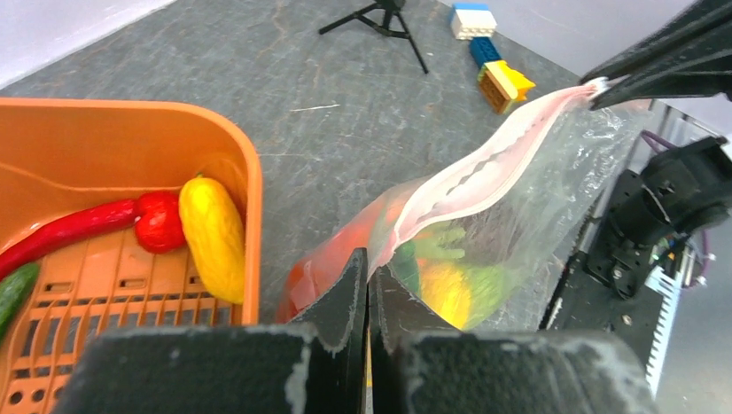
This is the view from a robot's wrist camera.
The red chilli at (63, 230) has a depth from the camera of 359 mm.
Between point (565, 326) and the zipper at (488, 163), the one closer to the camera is the zipper at (488, 163).
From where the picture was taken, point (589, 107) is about 217 mm away.
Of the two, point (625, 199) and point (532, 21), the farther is point (532, 21).
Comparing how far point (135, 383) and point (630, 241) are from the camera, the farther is point (630, 241).
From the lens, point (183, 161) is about 344 mm away.
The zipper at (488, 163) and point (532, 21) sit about 658 mm from each other.
